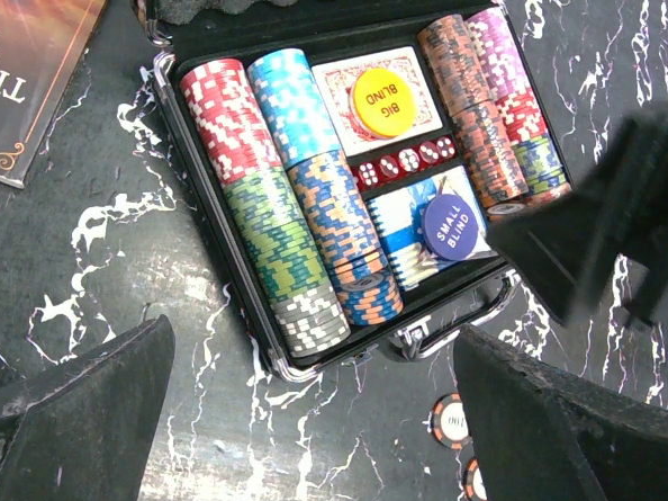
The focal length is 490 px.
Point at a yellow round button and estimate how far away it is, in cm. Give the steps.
Pixel: (380, 96)
Edges: (367, 70), (399, 134)
Apparent size = sqrt((399 - 367)**2 + (134 - 70)**2) = 72 px
Physical size ~ 4.9 cm
Distance = focal length * physical size / apparent size = 490 * 4.9 / 72 = 33.3 cm
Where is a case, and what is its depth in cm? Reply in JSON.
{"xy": [341, 28], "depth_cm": 32.4}
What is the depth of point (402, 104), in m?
0.340
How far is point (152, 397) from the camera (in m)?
0.132
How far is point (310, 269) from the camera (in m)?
0.283
